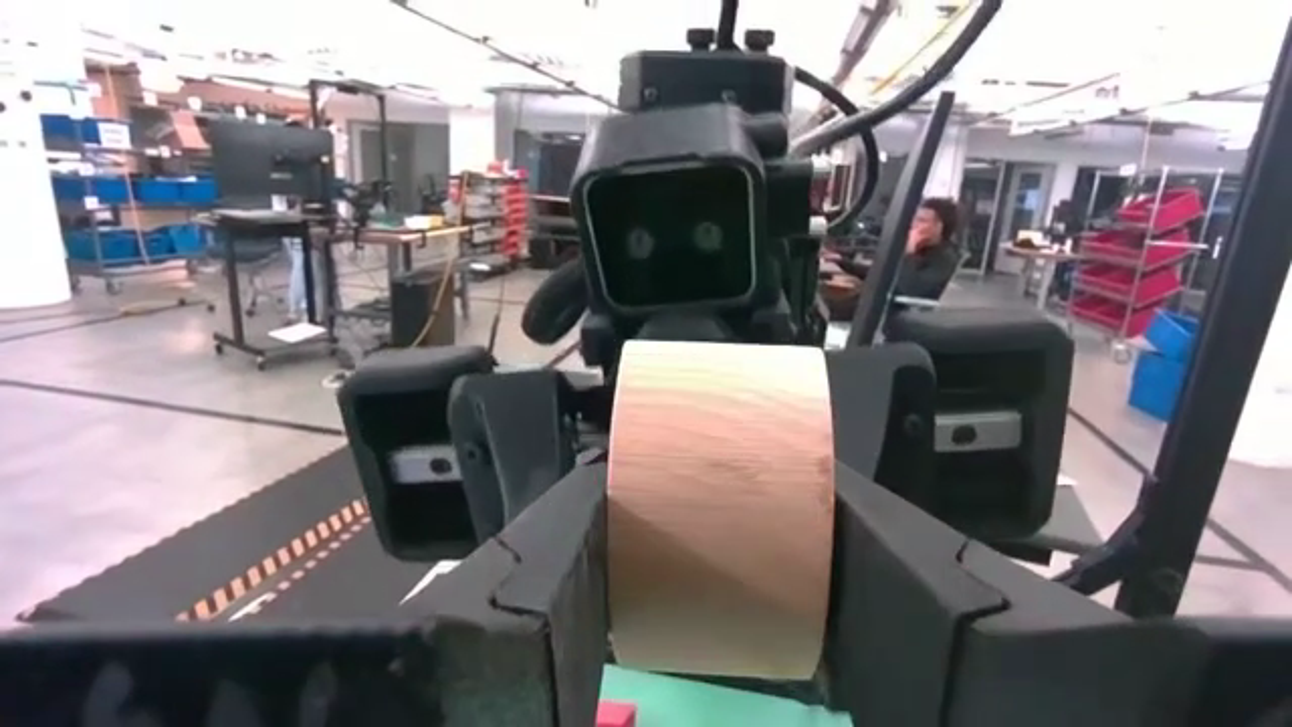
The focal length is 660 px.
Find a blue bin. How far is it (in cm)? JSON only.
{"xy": [1159, 372], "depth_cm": 408.6}
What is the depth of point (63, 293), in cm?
468.8
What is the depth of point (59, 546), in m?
2.16
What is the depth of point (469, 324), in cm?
487.0
